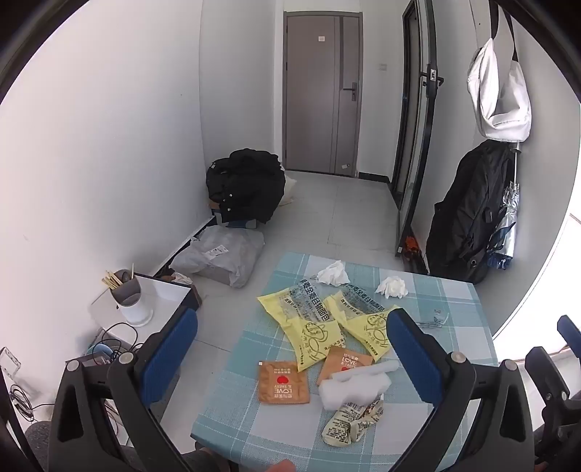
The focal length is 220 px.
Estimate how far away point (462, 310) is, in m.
0.324
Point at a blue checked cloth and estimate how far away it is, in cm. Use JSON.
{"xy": [236, 410], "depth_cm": 21.2}
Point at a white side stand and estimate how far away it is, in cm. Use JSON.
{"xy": [170, 294], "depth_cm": 72.3}
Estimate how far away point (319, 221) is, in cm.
149.7
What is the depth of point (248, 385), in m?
0.242
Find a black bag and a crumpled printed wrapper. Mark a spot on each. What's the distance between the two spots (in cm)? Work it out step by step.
Black bag: pixel (247, 185), depth ≈ 106.2 cm
Crumpled printed wrapper: pixel (348, 421), depth ≈ 19.4 cm
Gap in the image plane ≈ 57.9 cm
Depth gap = 106.2 - 19.4 = 86.8 cm
Straight-line distance = sqrt(gap in the image plane^2 + depth gap^2) = sqrt(57.9^2 + 86.8^2) = 104.3 cm
